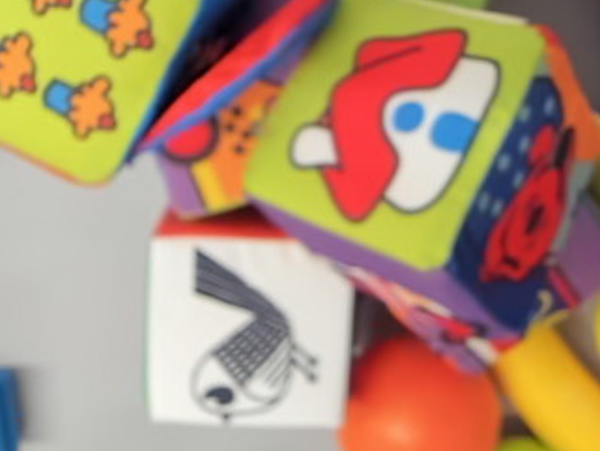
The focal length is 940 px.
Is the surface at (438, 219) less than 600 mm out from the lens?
Yes
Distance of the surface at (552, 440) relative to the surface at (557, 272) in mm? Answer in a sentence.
Between the surface at (557, 272) and the surface at (552, 440), the distance is 110 mm.
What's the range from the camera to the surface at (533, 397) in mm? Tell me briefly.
The surface at (533, 397) is at a depth of 417 mm.
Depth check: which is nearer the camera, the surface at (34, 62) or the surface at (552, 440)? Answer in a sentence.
Weighing the surface at (34, 62) against the surface at (552, 440) for camera distance, the nearer is the surface at (34, 62).
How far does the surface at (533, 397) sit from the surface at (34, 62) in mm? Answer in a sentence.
The actual distance between the surface at (34, 62) and the surface at (533, 397) is close to 262 mm.
